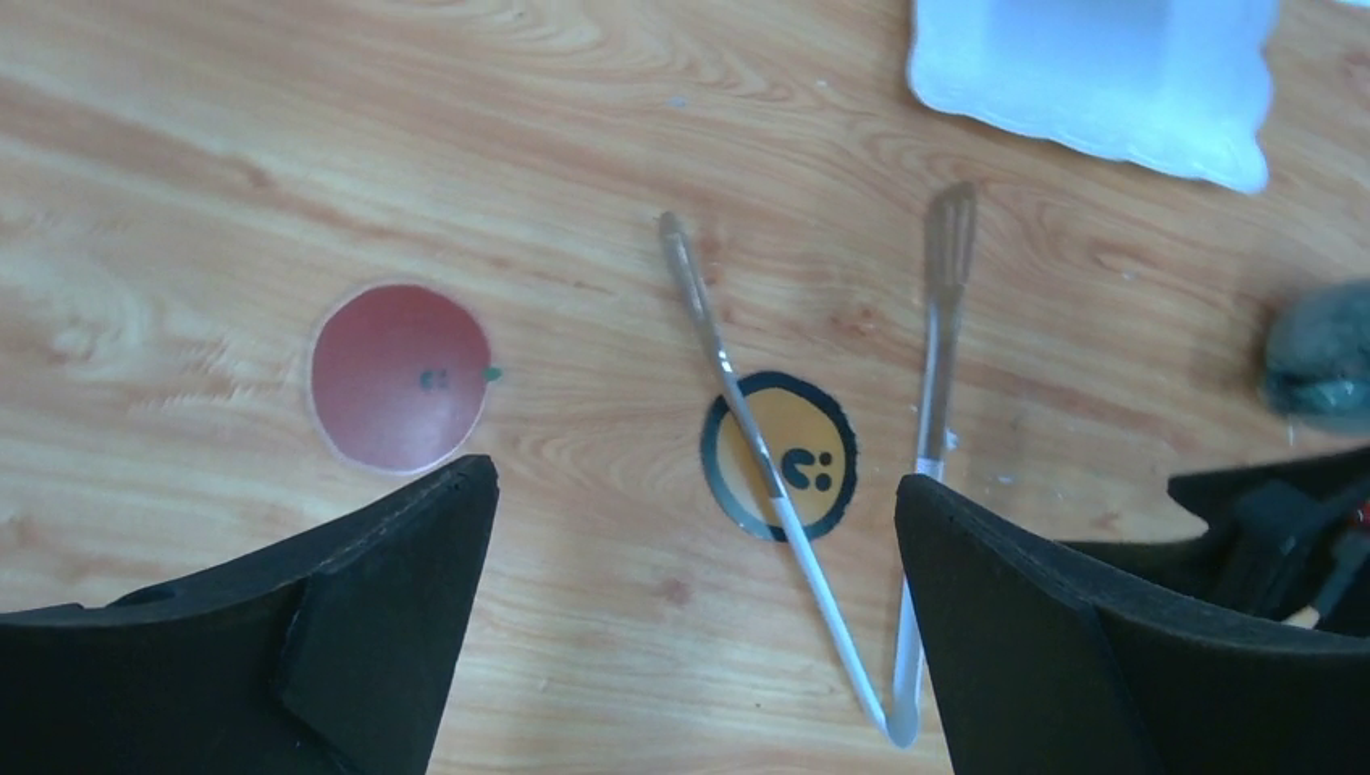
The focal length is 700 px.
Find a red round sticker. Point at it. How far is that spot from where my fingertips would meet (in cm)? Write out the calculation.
Where the fingertips would meet: pixel (694, 481), depth ≈ 14.9 cm
Red round sticker: pixel (399, 377), depth ≈ 32.0 cm
Ahead = object depth - fingertip depth = 32.0 - 14.9 = 17.1 cm
Right of the fingertips ≈ -13.6 cm
Down from the fingertips ≈ -2.7 cm
Distance = sqrt(ahead^2 + right^2 + down^2) = sqrt(17.1^2 + (-13.6)^2 + (-2.7)^2) = 22.0 cm
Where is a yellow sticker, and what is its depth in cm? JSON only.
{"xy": [779, 454], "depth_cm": 36.3}
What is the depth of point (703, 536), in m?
0.351
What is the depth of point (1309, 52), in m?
0.467
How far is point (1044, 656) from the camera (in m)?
0.084
